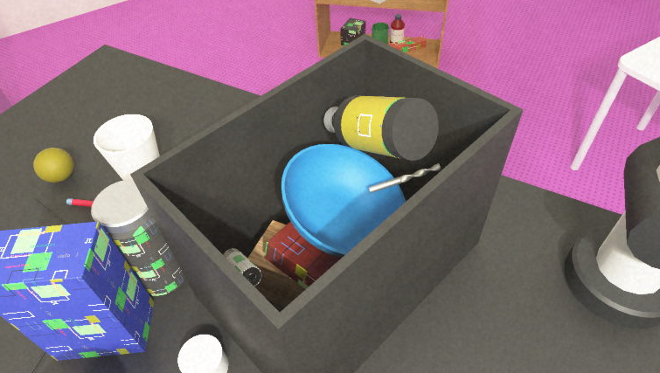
depth to the ball seen at (53, 165): 26.4 inches
depth to the battery seen at (244, 265): 17.9 inches
depth to the spot at pixel (119, 133): 26.5 inches
depth to the bottle seen at (385, 125): 16.5 inches
